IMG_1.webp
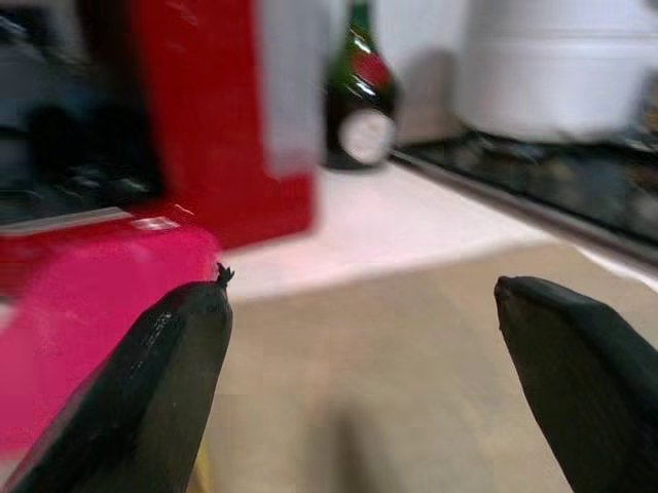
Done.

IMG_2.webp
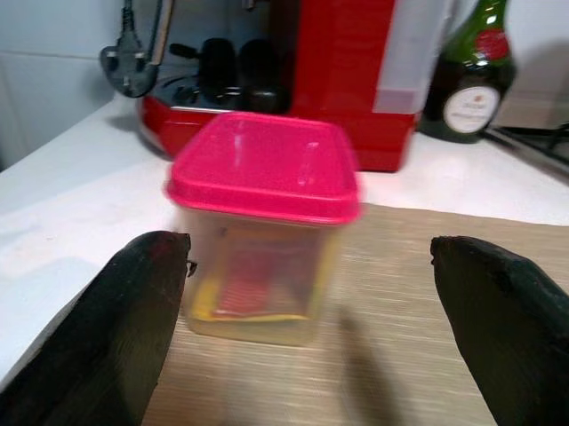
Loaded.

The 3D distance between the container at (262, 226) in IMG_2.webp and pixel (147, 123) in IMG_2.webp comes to 241 mm.
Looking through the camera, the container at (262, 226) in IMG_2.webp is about 126 mm away.
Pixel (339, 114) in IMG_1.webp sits 454 mm from the camera.
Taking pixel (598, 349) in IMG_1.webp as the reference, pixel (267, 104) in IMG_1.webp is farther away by 217 mm.
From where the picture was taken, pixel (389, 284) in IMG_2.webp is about 192 mm away.
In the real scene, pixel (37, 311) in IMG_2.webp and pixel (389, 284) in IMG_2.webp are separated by 168 mm, point to point.
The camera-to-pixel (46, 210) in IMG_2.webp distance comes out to 233 mm.
